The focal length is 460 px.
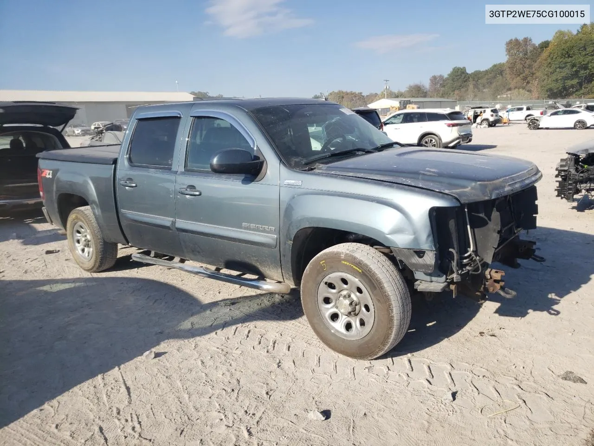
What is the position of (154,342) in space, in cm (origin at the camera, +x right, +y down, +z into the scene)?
(-121, 101, 393)

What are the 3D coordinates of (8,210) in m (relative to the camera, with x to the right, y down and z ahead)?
(-5.14, -0.22, 8.25)

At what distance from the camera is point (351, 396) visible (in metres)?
3.05

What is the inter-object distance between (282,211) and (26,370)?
232 cm

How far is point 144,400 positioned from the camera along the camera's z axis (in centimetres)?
313

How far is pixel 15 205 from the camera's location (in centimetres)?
821

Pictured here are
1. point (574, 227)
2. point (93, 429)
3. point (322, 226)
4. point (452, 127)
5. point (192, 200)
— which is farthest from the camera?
point (452, 127)

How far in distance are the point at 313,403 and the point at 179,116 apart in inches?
115

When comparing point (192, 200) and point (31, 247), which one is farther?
point (31, 247)

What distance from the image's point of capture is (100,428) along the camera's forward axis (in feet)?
9.43

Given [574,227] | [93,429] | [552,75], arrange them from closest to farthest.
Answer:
[93,429] → [574,227] → [552,75]

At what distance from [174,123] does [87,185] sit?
1.51m

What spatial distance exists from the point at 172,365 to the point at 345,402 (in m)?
1.39

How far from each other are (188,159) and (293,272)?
4.92 feet

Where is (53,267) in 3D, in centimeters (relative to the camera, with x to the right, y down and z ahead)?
(-318, 58, 603)

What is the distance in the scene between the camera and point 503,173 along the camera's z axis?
11.3ft

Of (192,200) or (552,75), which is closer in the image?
(192,200)

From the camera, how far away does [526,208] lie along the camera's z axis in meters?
3.94

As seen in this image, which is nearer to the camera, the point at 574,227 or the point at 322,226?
the point at 322,226

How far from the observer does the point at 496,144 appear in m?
21.5

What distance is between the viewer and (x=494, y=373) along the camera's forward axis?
3.21m

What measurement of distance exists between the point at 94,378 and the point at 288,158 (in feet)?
7.31

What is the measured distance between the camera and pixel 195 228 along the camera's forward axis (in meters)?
4.27
